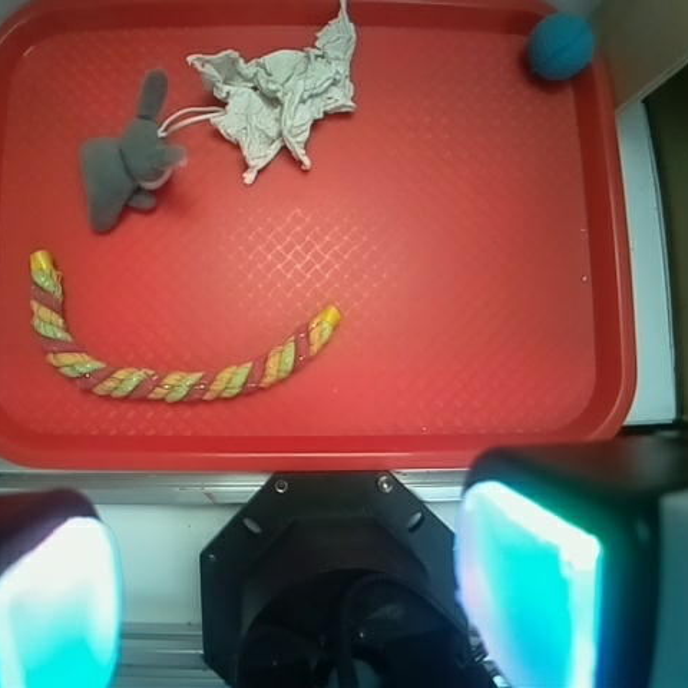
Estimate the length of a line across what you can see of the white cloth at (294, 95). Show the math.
Real span ~ 8.7 cm
Endpoints: (214, 125), (349, 76)
Span in the image = sqrt((349 - 214)**2 + (125 - 76)**2) = 144 px
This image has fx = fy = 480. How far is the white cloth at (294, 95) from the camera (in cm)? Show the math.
Depth = focal length * real span / span in the image = 480 * 8.7 / 144 = 29.0 cm
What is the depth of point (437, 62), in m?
0.300
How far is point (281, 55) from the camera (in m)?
0.284
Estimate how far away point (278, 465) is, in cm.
26.9
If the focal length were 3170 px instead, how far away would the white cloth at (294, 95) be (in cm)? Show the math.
Depth = focal length * real span / span in the image = 3170 * 8.7 / 144 = 191.5 cm
